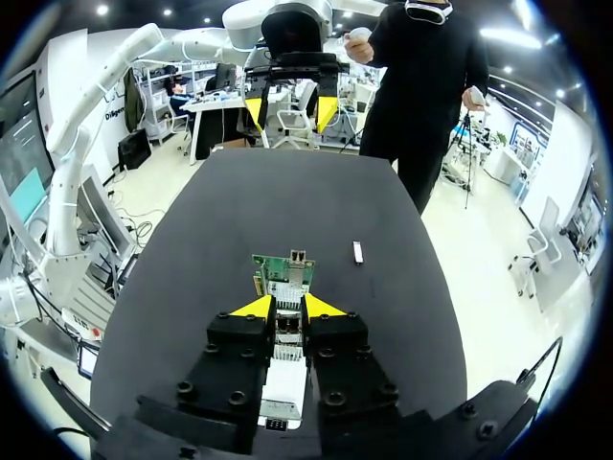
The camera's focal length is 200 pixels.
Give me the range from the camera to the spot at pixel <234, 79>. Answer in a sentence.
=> The spot at pixel <234, 79> has a depth from the camera of 2.039 meters.
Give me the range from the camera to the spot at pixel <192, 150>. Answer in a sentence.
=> The spot at pixel <192, 150> has a depth from the camera of 2.115 meters.
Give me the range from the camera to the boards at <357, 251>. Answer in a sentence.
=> The boards at <357, 251> has a depth from the camera of 0.381 meters.
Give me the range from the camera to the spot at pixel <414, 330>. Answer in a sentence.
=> The spot at pixel <414, 330> has a depth from the camera of 0.263 meters.
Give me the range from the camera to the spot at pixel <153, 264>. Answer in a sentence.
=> The spot at pixel <153, 264> has a depth from the camera of 0.350 meters.
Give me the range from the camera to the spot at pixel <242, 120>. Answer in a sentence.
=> The spot at pixel <242, 120> has a depth from the camera of 2.201 meters.
